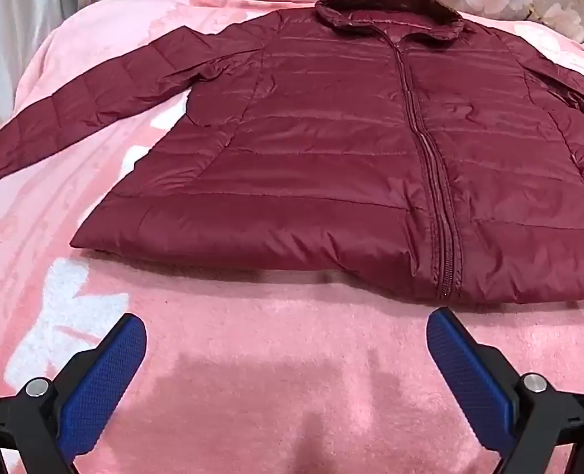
the depth at the surface at (x=268, y=181)? I need it in cm. Leave out the unit. -> 22.9
The surface at (x=50, y=439) vs the pink blanket at (x=227, y=407), which is nearer the lens? -> surface at (x=50, y=439)
farther from camera: the surface at (x=280, y=97) than the maroon quilted jacket at (x=368, y=161)? Yes or no? -> Yes
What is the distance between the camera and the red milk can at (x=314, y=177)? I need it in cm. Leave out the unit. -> No red milk can in this image
